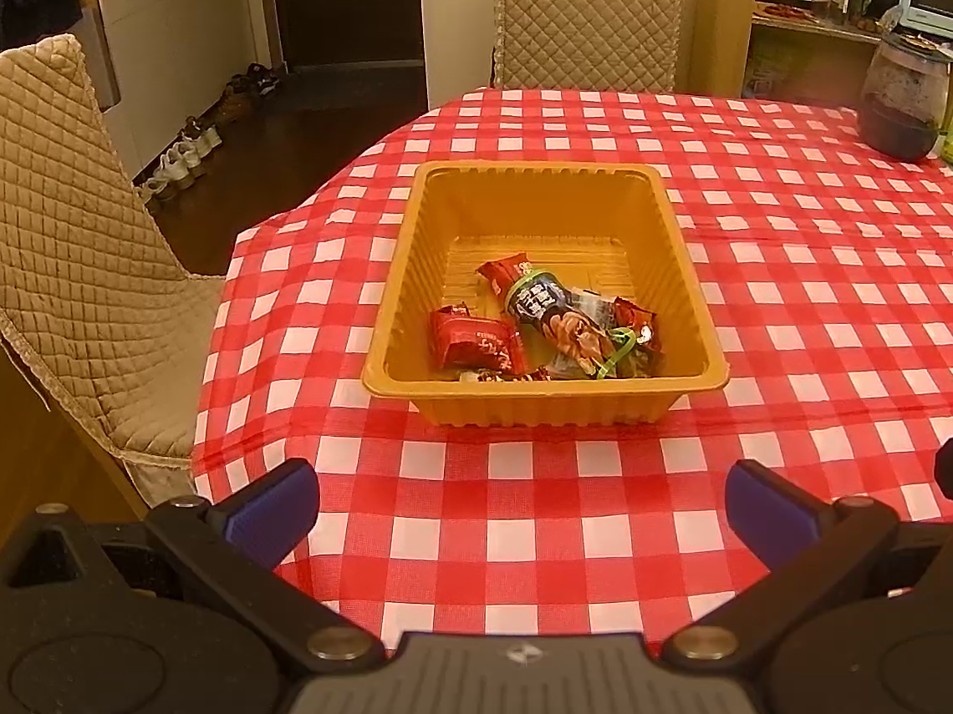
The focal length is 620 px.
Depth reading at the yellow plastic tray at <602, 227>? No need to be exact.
56 centimeters

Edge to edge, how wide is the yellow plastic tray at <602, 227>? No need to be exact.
21 centimeters

